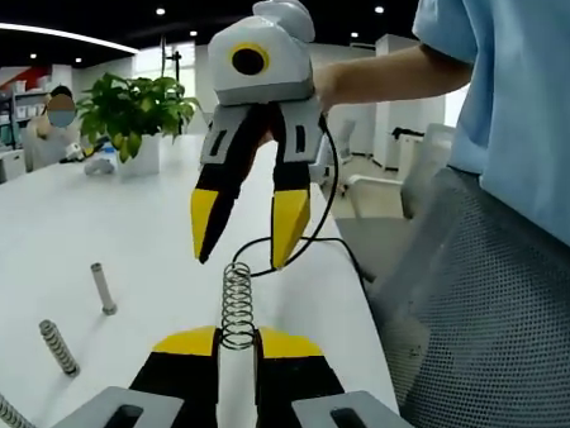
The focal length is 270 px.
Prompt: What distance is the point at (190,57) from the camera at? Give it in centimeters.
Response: I'd estimate 476.7 cm.

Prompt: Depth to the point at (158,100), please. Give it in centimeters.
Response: About 63.3 cm.

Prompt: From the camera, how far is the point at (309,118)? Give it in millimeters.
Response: It's about 188 mm away.

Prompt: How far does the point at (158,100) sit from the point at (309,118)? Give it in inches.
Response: Around 24.5 in, point to point.

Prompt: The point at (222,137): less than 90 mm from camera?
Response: No

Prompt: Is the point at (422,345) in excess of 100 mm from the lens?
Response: Yes

